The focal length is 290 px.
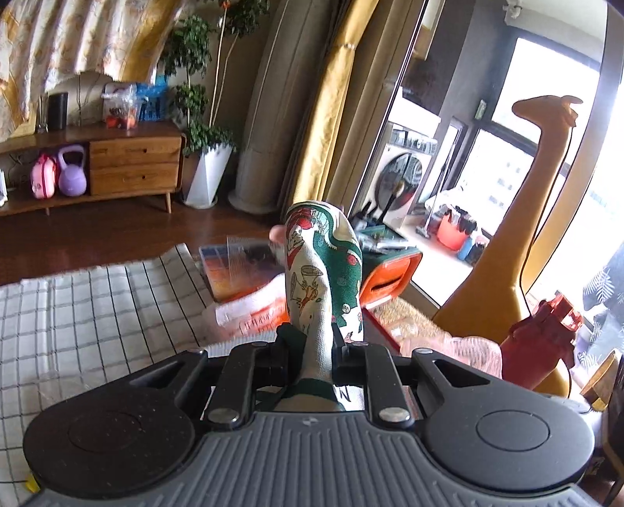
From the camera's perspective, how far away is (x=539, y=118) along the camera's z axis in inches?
25.42

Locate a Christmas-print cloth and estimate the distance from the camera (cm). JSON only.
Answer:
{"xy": [321, 273], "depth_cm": 14.0}

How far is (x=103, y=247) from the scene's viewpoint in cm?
118.6

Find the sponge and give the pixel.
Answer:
(463,349)

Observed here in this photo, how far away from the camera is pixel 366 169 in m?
1.627

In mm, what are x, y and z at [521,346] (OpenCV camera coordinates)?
(315, 129, 334)

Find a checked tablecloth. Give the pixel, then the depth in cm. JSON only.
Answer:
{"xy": [97, 312], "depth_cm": 38.1}

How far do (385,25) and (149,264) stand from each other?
157.3cm

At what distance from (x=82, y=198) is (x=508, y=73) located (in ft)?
11.275

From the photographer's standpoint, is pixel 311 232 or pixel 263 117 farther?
pixel 263 117

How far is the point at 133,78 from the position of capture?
1130 mm

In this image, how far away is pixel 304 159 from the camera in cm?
151.6

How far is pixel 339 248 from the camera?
16.9 cm

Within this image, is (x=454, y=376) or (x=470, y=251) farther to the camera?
(x=470, y=251)

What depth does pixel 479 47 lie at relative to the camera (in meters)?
1.648

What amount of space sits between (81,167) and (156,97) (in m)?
0.603

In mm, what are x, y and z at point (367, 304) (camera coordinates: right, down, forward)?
(112, 87, 545)

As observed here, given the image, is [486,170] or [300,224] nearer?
[300,224]

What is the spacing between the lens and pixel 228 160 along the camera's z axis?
5.435ft

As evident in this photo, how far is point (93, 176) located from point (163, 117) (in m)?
0.577
